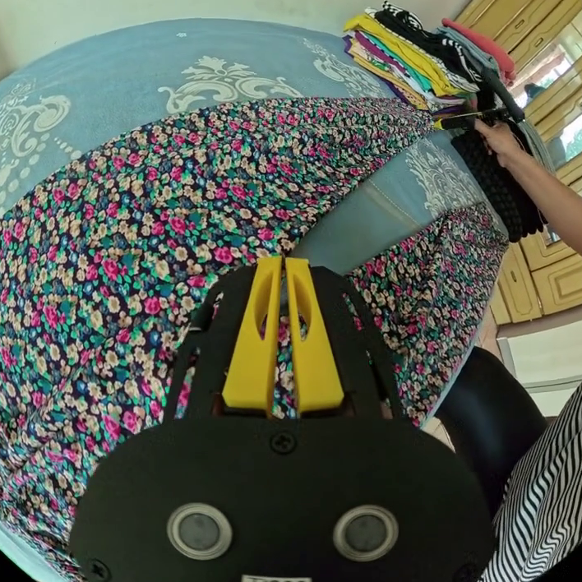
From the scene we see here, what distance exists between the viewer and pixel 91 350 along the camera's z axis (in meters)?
0.239

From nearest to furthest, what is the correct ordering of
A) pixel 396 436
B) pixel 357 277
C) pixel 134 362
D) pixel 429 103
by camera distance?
pixel 396 436 → pixel 134 362 → pixel 357 277 → pixel 429 103

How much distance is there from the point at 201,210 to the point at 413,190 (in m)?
0.594

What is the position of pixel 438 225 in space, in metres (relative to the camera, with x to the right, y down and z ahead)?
(0.425, -0.178, 0.568)

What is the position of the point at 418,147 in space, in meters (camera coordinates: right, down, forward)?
(0.494, -0.530, 0.692)

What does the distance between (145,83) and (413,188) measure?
80.7 centimetres

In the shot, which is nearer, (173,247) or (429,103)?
(173,247)

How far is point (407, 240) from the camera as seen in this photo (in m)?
0.501

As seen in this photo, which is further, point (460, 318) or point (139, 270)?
point (460, 318)

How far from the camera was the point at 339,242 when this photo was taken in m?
0.441

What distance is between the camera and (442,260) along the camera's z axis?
20.41 inches

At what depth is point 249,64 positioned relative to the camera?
49.6 centimetres

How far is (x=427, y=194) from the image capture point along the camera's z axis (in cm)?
61.7

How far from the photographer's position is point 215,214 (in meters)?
0.355

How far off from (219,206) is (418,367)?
48.6cm

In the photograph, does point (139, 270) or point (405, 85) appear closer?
point (139, 270)

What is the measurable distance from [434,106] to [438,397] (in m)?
1.160

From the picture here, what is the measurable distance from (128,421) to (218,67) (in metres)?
0.844

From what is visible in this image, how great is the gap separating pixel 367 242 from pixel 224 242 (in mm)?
295

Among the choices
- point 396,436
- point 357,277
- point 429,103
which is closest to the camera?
point 396,436

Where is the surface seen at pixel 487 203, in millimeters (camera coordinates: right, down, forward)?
(950, -392, 822)

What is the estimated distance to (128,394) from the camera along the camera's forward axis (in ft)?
0.807

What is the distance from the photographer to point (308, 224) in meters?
0.419
